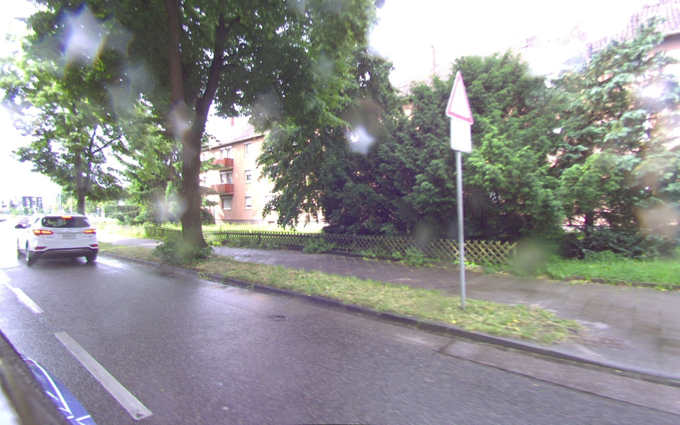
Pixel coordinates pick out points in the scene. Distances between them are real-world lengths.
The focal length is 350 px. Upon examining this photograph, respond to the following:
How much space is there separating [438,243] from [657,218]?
5.46 meters

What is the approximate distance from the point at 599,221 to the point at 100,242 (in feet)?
49.5

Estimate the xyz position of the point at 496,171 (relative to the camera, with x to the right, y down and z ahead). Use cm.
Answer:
(375, -88, 820)

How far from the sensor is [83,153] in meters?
19.4

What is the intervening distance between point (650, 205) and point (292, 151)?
554 inches

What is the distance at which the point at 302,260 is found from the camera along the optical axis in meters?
11.2

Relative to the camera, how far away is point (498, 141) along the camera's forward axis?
332 inches

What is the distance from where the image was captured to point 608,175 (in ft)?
27.5

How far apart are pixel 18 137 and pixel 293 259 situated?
54.3 feet

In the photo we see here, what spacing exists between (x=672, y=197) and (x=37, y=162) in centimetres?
2526

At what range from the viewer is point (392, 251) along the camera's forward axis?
38.7ft

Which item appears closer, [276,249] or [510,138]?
[510,138]

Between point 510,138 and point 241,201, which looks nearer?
point 510,138

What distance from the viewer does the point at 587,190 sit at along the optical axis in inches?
327

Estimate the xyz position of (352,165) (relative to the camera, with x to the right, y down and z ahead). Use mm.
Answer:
(785, -1899, 15205)

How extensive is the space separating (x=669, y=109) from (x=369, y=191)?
8.84m

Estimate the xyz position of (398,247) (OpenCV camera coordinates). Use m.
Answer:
(1.87, 1.02, 10.29)

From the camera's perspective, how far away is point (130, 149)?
23661 mm

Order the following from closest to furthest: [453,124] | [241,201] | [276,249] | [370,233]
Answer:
[453,124], [370,233], [276,249], [241,201]

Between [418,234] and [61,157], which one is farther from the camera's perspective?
[61,157]

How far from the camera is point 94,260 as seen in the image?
11.8 metres

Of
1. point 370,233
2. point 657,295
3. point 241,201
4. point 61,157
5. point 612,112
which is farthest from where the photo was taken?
point 241,201

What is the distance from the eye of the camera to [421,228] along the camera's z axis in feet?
38.2
